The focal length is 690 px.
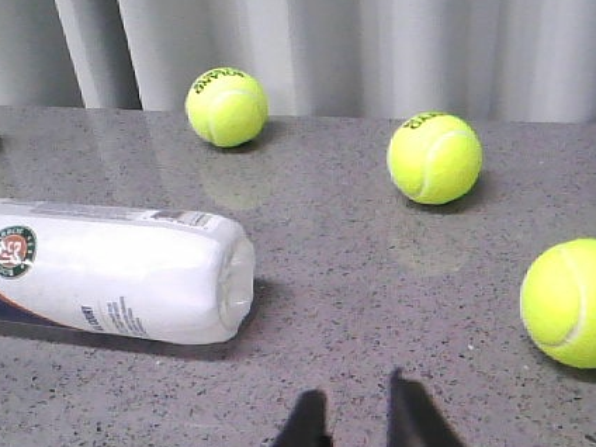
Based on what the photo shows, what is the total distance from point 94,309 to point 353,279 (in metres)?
0.158

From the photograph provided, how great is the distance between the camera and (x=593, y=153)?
55.9 cm

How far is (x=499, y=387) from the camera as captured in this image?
352 millimetres

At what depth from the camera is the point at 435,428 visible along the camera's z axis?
9.4 cm

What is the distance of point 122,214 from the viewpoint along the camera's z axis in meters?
0.394

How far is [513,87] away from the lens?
64.4 centimetres

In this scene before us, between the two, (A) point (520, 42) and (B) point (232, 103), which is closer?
(B) point (232, 103)

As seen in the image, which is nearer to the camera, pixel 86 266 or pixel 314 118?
pixel 86 266

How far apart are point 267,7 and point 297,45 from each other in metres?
0.041

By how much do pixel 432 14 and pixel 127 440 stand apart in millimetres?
438

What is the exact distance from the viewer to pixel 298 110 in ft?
2.198

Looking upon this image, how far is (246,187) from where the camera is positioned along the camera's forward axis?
0.560 metres

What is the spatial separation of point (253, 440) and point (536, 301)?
0.519ft

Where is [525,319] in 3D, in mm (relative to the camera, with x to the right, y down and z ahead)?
(120, 51, 358)

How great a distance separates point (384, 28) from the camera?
2.093 feet

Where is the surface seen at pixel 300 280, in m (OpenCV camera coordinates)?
(0.001, 0.037, 0.447)

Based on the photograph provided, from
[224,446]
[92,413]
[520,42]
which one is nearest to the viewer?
[224,446]

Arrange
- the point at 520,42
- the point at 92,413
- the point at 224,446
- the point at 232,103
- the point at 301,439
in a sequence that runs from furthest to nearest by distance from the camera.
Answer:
the point at 520,42
the point at 232,103
the point at 92,413
the point at 224,446
the point at 301,439

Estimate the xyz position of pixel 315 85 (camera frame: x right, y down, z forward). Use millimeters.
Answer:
(17, -132, 665)

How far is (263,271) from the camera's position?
1.507ft

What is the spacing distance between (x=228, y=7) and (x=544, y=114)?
31.1 cm

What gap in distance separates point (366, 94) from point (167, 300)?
39.1cm

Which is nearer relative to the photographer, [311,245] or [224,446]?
[224,446]
